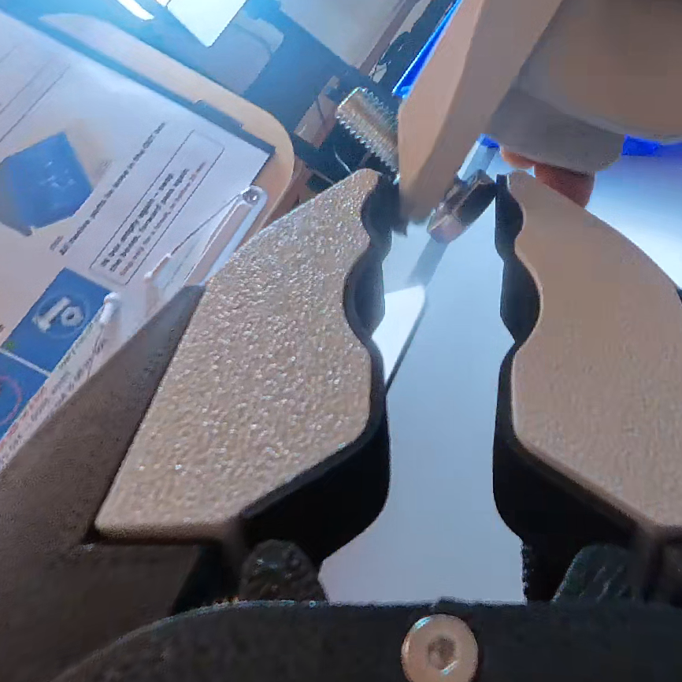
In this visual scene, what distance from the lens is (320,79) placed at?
82.51 inches

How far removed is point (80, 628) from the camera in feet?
0.21

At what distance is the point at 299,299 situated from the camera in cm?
9.4

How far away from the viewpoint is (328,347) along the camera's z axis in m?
0.09

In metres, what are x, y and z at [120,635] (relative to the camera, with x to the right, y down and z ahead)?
(-0.018, 0.024, 0.064)

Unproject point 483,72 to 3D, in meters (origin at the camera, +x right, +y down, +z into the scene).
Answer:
(0.026, -0.050, 0.106)

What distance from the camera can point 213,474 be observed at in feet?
0.24

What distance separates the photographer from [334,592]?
1.350 feet

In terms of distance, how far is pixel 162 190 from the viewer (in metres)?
0.48

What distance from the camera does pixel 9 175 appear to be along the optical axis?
0.48 m

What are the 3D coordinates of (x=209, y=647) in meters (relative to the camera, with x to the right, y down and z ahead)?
(-0.009, 0.023, 0.058)

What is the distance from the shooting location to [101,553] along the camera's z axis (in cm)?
7.0
